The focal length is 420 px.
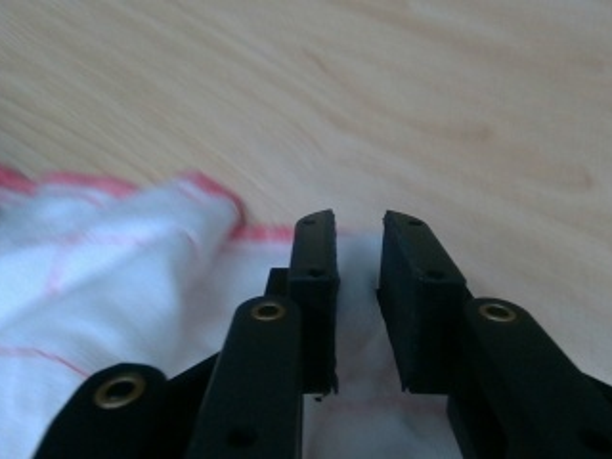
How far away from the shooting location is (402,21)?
8.13 inches

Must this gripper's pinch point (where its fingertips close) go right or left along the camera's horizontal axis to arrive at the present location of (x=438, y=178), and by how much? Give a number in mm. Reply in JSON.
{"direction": "right", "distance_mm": 40}

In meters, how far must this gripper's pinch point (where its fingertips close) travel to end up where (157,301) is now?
0.053

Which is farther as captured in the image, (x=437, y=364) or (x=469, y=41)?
(x=469, y=41)

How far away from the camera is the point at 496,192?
15.5 centimetres

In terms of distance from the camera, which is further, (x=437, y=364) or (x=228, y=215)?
(x=228, y=215)

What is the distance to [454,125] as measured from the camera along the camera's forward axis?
6.78 inches

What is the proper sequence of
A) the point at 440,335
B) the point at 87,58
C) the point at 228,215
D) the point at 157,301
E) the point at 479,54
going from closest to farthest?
the point at 440,335
the point at 157,301
the point at 228,215
the point at 479,54
the point at 87,58

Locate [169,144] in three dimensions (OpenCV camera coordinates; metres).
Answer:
(-0.060, -0.037, 0.184)

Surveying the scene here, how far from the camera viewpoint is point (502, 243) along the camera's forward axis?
0.145 meters

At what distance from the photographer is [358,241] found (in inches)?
5.70

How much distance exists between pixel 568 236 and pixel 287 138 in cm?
11.4

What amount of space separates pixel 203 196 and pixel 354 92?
8.2cm

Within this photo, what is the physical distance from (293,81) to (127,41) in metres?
0.098

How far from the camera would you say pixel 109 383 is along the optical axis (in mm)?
60

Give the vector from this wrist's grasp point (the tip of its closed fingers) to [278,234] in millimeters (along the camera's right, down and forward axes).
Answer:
(-22, -7, 44)

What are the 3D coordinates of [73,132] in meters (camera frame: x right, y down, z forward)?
(-0.107, -0.045, 0.194)

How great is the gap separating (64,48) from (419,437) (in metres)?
0.250

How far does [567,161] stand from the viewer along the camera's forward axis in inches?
6.22

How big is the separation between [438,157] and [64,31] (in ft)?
0.705

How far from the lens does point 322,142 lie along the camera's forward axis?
175 mm

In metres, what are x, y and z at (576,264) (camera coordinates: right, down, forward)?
(0.092, 0.012, 0.139)

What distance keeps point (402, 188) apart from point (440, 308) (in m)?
0.091

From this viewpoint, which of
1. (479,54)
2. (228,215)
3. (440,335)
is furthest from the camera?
(479,54)

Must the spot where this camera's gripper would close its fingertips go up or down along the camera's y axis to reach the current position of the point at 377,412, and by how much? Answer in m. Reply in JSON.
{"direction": "down", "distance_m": 0.046}

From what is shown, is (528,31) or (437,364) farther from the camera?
(528,31)

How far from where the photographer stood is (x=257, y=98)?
0.627 ft
